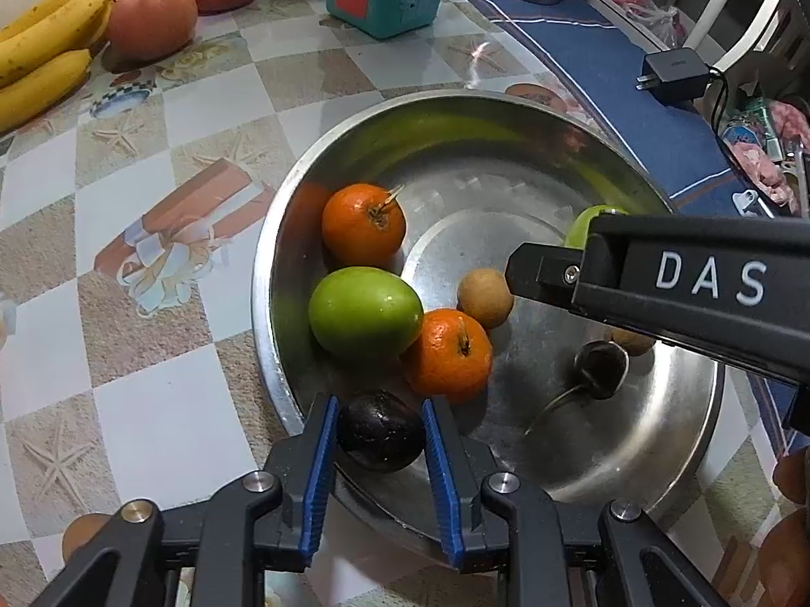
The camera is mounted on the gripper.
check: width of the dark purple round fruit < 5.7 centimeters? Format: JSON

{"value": true}

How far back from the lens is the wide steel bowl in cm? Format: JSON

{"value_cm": 17.8}

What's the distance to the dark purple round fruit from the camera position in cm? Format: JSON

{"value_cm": 10.7}

